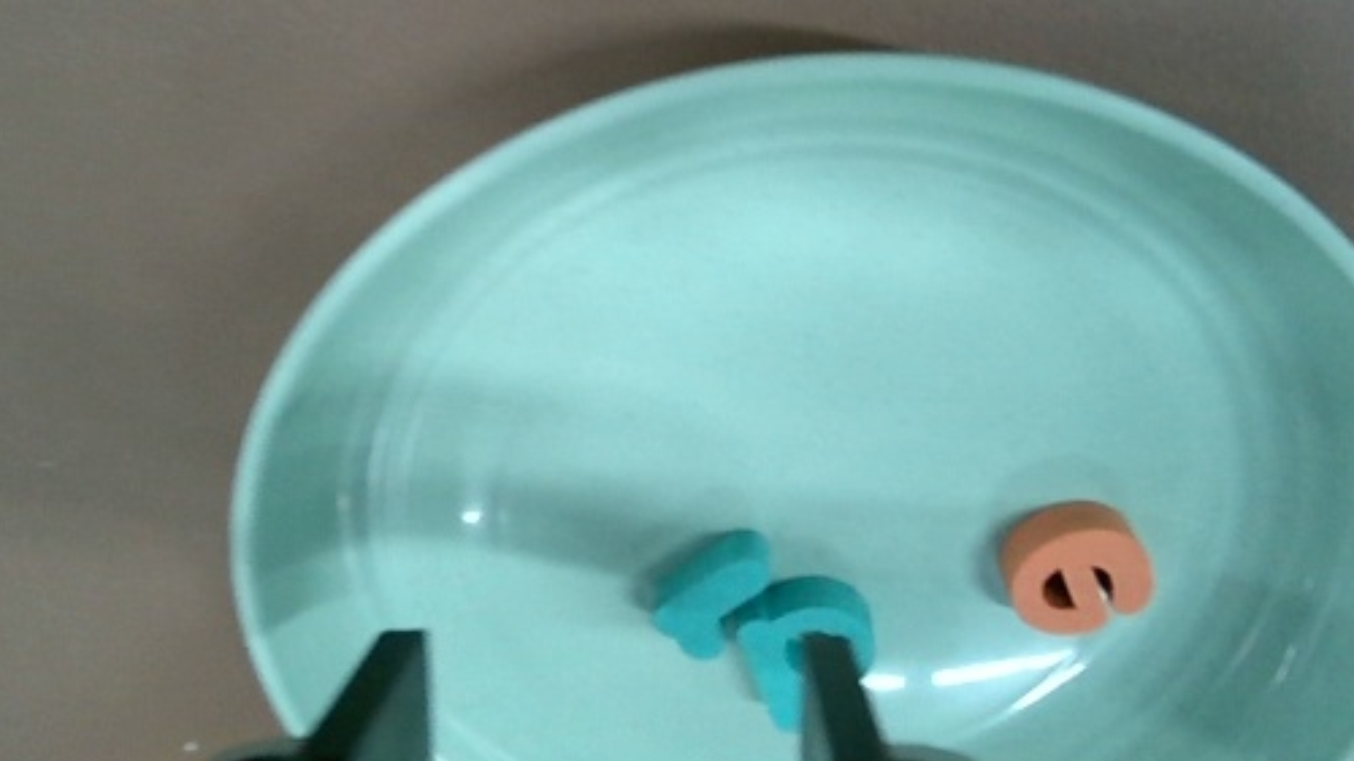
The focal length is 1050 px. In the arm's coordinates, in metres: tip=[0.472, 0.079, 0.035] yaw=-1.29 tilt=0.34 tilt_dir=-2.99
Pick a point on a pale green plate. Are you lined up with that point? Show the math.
Pale green plate: at (859, 310)
Where the gripper would land: (637, 546)
Error right in the picture ≈ 0.038 m
Error up in the picture ≈ 0.049 m
Picture right, in the arm's axes = (cos(yaw), sin(yaw)) = (cos(-1.29), sin(-1.29)) = (0.277, -0.961)
Picture up, in the arm's axes = (-sin(yaw), cos(yaw)) = (0.961, 0.277)
Move = error right × picture right + error up × picture up = 0.038 × (0.277, -0.961) + 0.049 × (0.961, 0.277) = (0.058, -0.023) m
New position = tip + move = (0.472, 0.079) + (0.058, -0.023) = (0.530, 0.056) m
Length of the move = √(0.058² + (-0.023)²) = 0.062 m
Lined up (within 0.02 m)? 0.062 ≥ 0.02, so no
